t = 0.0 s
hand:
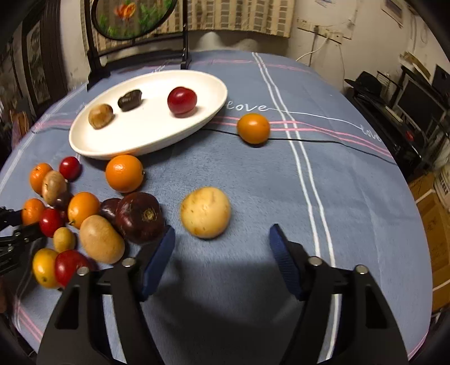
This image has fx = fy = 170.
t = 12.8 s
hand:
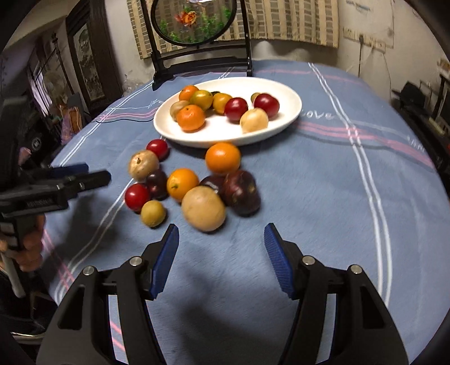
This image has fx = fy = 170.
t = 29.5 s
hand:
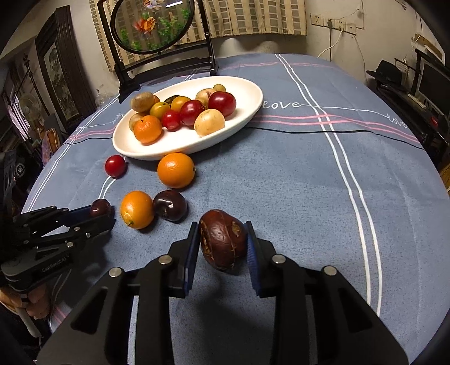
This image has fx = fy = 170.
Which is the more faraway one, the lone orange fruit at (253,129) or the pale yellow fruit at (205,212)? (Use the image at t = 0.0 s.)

the lone orange fruit

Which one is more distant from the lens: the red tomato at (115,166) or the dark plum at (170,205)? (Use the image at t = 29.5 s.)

the red tomato

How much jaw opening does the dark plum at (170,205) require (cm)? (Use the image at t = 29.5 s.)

3.4 cm

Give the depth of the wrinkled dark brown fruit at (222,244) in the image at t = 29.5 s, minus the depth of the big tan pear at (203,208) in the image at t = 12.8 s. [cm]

-4.3 cm

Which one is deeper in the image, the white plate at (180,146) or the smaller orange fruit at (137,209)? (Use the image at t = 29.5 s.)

the white plate

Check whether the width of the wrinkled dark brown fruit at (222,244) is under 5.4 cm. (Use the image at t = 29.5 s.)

yes

